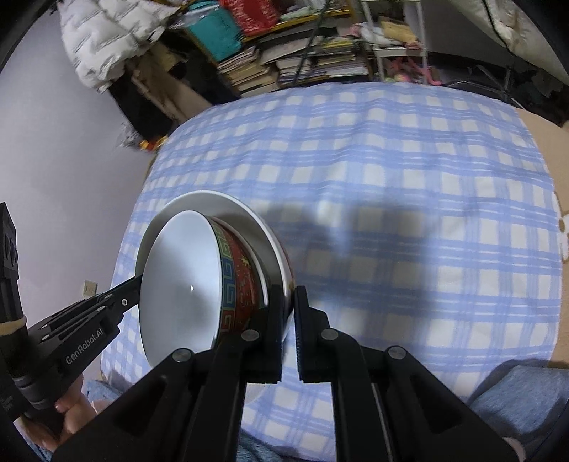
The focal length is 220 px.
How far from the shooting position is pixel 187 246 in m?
0.145

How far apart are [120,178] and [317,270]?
1302mm

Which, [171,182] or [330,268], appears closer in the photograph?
[330,268]

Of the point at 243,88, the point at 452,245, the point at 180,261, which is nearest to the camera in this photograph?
the point at 180,261

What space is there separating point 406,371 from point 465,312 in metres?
0.186

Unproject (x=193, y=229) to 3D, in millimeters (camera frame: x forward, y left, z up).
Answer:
(135, 59, 4)

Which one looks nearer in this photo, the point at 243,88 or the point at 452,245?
the point at 452,245

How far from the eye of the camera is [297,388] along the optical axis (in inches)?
8.31

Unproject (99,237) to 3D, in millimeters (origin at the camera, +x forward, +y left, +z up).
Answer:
(928, 1056, -13)

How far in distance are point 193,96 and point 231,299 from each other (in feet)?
3.822

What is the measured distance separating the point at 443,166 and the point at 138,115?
1.219 m

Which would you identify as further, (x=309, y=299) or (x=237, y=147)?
(x=237, y=147)

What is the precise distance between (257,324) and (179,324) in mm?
97

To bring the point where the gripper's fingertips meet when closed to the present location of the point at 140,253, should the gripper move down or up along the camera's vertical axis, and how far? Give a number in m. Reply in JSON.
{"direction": "up", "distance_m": 0.021}

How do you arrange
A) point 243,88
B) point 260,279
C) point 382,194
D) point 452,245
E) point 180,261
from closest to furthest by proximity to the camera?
1. point 260,279
2. point 180,261
3. point 452,245
4. point 382,194
5. point 243,88

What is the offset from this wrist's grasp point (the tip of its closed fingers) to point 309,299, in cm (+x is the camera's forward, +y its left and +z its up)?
(11.1, -2.8, -3.6)

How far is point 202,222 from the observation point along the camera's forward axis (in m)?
0.125

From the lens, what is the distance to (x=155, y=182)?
1.544 feet

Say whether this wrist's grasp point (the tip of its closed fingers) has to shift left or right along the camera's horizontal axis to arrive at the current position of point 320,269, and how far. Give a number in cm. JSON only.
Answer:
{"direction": "right", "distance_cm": 4.1}

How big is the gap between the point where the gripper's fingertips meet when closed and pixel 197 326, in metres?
0.075

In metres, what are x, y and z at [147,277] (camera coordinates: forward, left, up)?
(0.153, 0.112, -0.035)

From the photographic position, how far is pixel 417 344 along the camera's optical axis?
0.576 feet

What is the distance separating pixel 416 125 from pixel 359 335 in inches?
11.41

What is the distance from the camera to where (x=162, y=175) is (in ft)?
1.501

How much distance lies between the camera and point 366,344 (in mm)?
200

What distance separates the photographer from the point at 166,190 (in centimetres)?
42.1

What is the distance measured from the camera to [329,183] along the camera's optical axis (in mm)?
268
